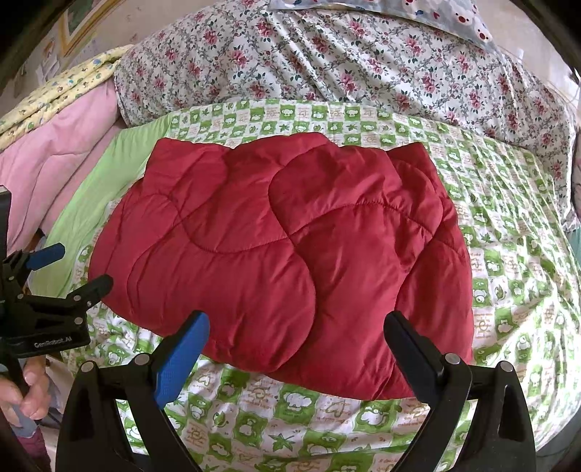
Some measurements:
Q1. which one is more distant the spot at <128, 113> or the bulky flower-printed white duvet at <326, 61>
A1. the spot at <128, 113>

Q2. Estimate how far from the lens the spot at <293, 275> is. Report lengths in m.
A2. 0.174m

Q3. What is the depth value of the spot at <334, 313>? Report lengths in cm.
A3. 15.6cm

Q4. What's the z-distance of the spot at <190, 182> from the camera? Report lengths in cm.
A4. 26.0cm

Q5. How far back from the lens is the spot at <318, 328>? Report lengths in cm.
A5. 15.3cm

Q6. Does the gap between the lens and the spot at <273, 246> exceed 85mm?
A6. yes

